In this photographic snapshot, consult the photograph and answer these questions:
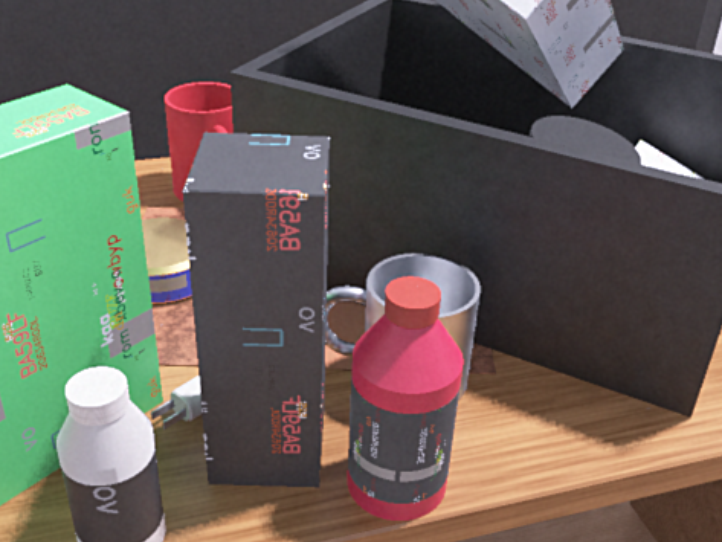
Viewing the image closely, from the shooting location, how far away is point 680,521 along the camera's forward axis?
1400 millimetres

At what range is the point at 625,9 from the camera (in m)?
1.179

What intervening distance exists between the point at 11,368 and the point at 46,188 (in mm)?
106

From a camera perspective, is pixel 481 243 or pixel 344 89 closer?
pixel 481 243

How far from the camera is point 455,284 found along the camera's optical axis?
610 mm

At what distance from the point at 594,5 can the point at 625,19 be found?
0.600m

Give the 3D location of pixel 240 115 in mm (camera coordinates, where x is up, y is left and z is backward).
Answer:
(119, 92, -665)

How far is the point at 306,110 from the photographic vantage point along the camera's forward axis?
2.078 ft

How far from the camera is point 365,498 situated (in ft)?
1.700

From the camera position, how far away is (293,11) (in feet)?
3.424

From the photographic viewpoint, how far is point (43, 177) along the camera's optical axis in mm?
452

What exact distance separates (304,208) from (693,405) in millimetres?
332

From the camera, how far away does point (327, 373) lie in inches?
24.77

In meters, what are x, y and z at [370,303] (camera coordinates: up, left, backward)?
(-0.021, -0.006, -0.574)

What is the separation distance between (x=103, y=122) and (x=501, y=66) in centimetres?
44.9

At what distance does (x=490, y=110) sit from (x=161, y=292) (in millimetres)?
365

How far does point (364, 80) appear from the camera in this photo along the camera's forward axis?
826mm

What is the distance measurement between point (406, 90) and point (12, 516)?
1.791ft

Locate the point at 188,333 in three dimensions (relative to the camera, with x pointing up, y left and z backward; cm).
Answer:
(-4.8, 13.1, -65.9)
